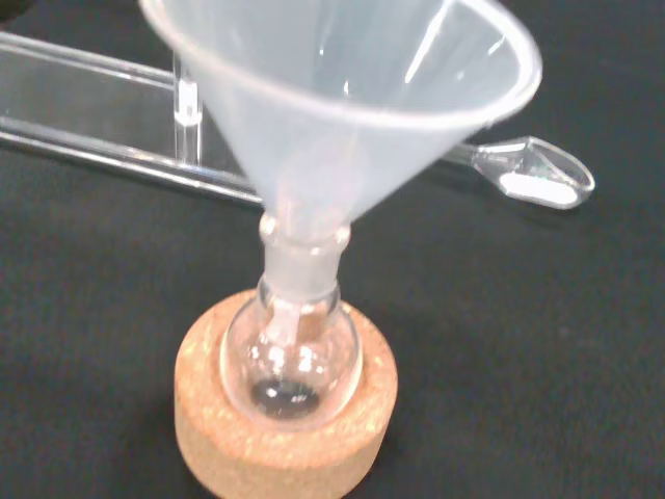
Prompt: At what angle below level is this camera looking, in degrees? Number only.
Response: 41

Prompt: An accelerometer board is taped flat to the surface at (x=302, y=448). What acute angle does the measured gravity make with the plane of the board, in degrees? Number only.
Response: 83

